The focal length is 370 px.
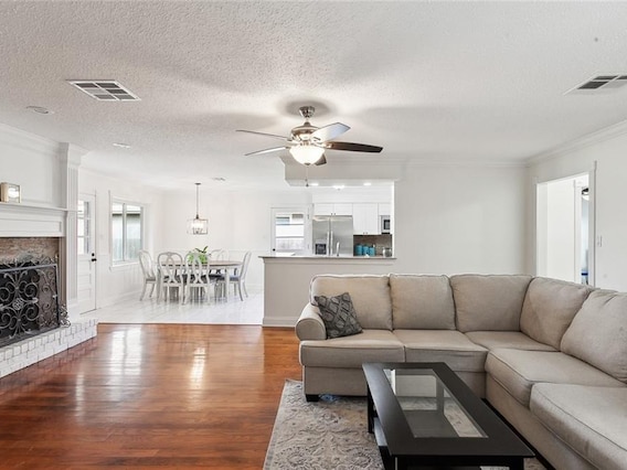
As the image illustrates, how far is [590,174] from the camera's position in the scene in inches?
168

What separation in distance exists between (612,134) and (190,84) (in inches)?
166

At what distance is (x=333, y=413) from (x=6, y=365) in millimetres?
3204

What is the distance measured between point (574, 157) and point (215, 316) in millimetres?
5559

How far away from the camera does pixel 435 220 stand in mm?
5700

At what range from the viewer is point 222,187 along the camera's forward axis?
866 centimetres

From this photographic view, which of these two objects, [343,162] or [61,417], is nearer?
[61,417]

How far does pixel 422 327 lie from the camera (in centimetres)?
348

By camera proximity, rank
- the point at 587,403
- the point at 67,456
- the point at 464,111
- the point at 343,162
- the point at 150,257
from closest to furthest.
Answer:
the point at 587,403 → the point at 67,456 → the point at 464,111 → the point at 343,162 → the point at 150,257

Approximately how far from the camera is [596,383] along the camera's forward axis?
2.19m

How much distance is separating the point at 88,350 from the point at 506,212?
5.97 m

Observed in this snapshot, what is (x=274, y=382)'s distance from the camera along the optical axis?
340cm

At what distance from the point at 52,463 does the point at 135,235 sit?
22.3 feet

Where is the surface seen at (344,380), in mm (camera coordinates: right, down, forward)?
(250, 1151, 2942)

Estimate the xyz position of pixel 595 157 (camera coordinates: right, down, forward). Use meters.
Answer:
(3.20, -0.88, 4.18)

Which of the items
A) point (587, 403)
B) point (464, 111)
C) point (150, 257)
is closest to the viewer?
point (587, 403)

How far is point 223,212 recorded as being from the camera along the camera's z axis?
945 cm

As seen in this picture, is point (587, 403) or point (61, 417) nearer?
point (587, 403)

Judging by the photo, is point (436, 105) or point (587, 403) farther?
point (436, 105)

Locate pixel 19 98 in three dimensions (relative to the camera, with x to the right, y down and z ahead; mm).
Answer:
(-2458, -1139, 3135)

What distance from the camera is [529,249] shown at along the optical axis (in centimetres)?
553

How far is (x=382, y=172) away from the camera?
5.55m

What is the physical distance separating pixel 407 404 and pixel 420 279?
183 cm
